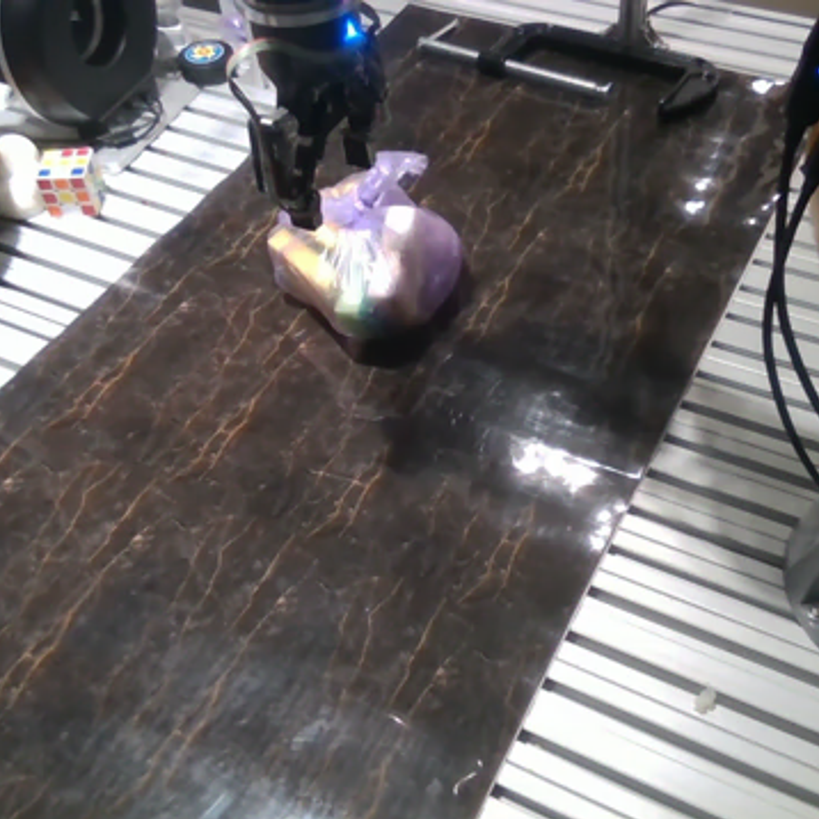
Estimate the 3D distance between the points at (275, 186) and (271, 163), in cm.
2.0
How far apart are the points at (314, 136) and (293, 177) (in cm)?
3.3
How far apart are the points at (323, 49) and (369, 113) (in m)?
0.116
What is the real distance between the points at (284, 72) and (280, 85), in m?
0.013
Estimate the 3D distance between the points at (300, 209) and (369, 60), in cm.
12.5
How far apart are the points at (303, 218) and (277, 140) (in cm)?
8.1
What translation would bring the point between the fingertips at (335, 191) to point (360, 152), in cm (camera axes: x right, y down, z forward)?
1.8, -3.5, 1.7
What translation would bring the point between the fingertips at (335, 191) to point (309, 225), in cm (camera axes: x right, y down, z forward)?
-1.5, 3.3, -3.4
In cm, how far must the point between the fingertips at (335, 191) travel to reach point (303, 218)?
5.5
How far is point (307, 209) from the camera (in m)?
0.788
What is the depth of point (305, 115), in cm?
74.3
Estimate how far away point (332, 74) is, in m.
0.720
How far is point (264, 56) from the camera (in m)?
0.717
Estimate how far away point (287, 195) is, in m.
0.751
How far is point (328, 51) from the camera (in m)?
0.707
